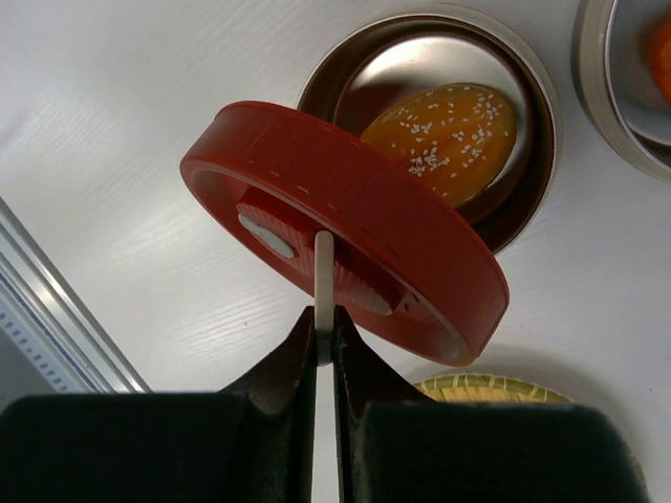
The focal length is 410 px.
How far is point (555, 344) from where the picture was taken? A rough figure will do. ~9 inches
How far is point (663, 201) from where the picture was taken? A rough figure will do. ~7 inches
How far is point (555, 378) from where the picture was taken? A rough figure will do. ~10 inches
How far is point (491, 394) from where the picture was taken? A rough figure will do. ~10 inches
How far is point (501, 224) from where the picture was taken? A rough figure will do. ~7 inches
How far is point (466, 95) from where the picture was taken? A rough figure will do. ~6 inches
